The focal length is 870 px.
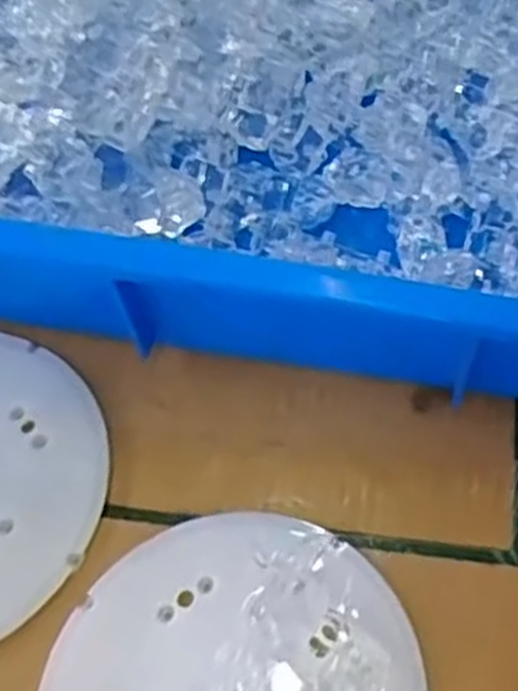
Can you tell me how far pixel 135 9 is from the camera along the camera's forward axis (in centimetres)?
39.7

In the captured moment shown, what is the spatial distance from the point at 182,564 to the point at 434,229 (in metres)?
0.174

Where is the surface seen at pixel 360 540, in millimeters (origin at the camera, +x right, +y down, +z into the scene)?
(41, 76, 348)

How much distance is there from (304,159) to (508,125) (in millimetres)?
101

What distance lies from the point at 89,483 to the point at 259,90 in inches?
7.50

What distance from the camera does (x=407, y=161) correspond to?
37.4 cm

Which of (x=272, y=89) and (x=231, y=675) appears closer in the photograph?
(x=231, y=675)

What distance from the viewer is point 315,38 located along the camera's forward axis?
38.7cm

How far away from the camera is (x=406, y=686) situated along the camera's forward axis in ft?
1.019

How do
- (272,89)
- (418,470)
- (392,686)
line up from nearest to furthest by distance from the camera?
(392,686) < (418,470) < (272,89)

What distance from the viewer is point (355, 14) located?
14.92 inches

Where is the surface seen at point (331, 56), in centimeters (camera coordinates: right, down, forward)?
(3.3, -13.2, 38.6)

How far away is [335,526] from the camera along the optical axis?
13.82 inches

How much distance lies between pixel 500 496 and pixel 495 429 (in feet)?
0.093

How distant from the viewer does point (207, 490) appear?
362 mm

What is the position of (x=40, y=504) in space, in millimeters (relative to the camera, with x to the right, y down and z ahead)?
(-81, 60, 359)

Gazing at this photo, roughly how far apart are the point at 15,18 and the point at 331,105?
147 mm

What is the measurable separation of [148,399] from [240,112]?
0.461ft

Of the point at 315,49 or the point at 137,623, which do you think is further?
the point at 315,49

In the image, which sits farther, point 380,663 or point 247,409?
point 247,409

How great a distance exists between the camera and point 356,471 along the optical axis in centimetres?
35.9

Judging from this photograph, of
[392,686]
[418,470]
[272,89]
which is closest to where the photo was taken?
[392,686]

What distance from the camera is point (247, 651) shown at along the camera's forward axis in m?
0.315
